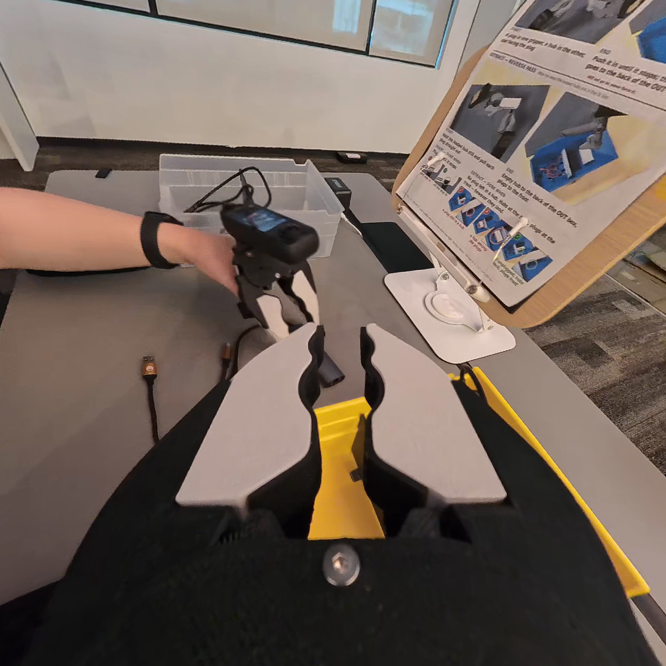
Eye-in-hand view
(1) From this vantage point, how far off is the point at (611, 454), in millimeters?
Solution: In this image, the depth of the point at (611, 454) is roughly 406 millimeters.
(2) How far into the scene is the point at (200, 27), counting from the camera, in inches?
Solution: In this image, the depth of the point at (200, 27) is roughly 88.0 inches.
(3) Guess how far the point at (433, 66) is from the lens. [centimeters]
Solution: From the viewpoint of this photo, the point at (433, 66) is 294.0 centimeters away.
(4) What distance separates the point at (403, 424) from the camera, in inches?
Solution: The point at (403, 424) is at a depth of 3.1 inches.
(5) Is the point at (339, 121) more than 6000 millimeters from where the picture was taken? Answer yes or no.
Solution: No.
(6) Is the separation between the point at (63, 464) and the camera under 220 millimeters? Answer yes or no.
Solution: No.
